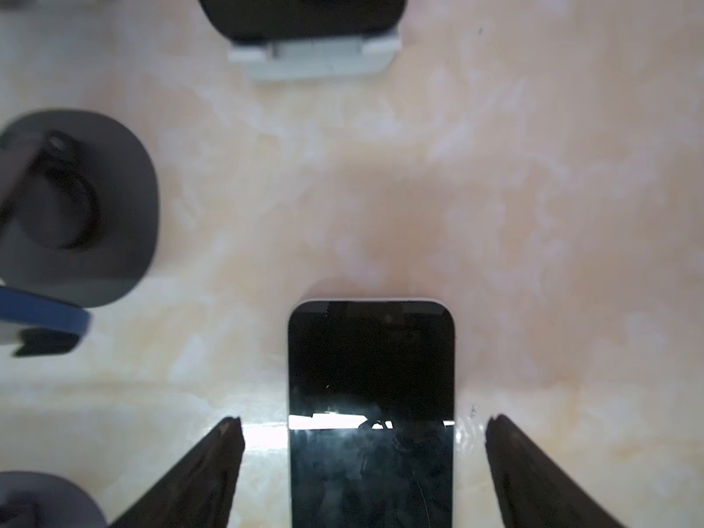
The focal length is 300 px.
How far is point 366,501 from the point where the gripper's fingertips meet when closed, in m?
0.05

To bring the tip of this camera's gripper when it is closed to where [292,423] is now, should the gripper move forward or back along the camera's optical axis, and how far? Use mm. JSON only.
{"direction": "forward", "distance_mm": 31}

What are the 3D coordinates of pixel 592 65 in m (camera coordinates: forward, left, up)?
(0.124, -0.103, 0.079)

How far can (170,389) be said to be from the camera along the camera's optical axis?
13.8cm

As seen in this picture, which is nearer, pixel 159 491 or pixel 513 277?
pixel 159 491

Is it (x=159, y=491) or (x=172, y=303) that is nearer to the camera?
(x=159, y=491)

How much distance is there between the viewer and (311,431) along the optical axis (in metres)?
0.13

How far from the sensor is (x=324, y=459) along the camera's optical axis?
0.414 ft

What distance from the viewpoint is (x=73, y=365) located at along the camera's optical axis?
0.14 metres

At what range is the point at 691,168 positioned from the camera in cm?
12.3

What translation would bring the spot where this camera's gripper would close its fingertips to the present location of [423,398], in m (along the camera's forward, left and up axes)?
(0.027, -0.026, -0.001)

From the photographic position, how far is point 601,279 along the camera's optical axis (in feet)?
0.41

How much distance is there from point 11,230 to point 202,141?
9.6cm

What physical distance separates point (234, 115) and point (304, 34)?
1.75 inches

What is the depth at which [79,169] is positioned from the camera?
13.6cm

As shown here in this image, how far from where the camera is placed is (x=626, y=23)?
123 mm

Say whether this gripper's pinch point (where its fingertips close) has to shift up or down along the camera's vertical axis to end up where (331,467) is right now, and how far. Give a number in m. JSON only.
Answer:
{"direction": "down", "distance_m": 0.030}

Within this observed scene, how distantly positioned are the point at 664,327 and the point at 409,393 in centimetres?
11.6

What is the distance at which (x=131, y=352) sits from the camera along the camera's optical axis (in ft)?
0.46

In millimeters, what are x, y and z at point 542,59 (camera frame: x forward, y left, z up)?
(125, -82, 82)

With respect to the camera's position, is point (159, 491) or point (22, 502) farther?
point (22, 502)

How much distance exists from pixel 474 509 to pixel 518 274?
0.333 ft

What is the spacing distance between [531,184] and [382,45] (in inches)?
3.22

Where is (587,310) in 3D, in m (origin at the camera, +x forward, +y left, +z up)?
(0.127, -0.104, -0.019)

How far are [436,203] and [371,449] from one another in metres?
0.10
